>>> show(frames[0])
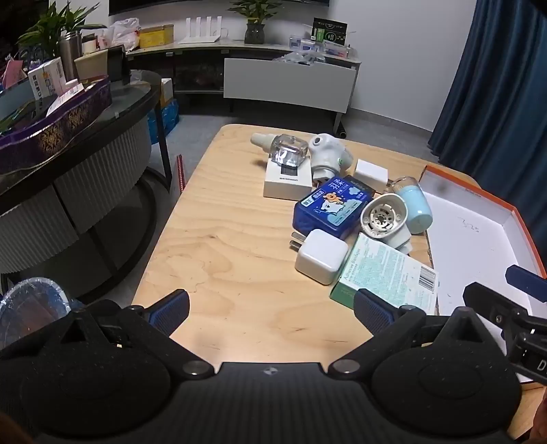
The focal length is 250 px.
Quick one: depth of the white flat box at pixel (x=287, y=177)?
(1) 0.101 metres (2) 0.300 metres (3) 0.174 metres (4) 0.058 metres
(2) 0.300 metres
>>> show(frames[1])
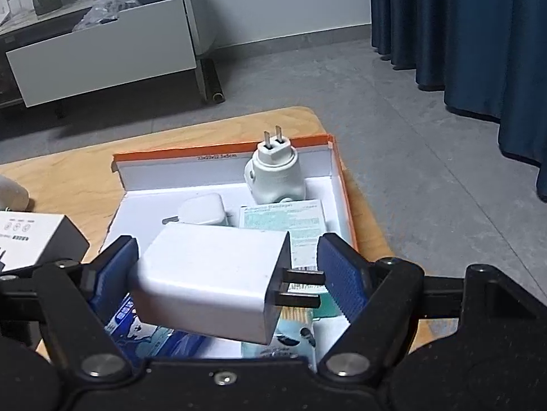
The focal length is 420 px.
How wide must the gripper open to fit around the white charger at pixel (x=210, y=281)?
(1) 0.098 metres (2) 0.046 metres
(2) 0.046 metres
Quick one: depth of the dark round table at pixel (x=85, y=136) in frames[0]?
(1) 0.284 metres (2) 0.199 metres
(1) 0.284 metres
